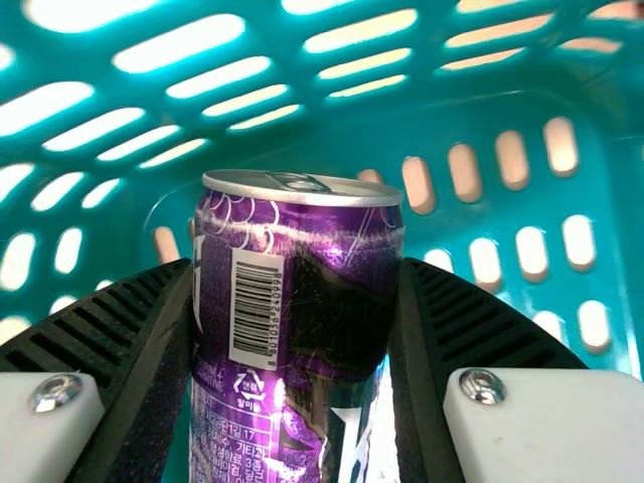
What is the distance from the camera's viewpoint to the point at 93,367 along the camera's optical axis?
0.251ft

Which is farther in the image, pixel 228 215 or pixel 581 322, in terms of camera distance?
pixel 581 322

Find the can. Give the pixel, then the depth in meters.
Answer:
(293, 332), 0.090 meters

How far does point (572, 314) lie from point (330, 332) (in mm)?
117

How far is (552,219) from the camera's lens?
0.150 metres

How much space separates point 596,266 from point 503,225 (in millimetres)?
39

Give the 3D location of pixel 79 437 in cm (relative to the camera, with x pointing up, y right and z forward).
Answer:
(-3.2, -3.9, 6.2)

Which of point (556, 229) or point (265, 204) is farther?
point (556, 229)

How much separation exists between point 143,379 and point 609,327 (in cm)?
16.9

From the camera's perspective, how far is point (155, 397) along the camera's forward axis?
0.080 meters

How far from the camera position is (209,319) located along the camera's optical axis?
0.316 ft

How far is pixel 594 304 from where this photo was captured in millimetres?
154

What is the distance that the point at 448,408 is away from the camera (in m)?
0.067

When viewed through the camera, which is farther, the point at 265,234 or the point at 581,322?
the point at 581,322

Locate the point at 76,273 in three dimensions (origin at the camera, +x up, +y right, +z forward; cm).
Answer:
(-1.4, -8.7, 13.9)

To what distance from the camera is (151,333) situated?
3.48 inches

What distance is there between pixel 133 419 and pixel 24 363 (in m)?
0.027

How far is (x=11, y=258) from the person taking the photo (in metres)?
0.116
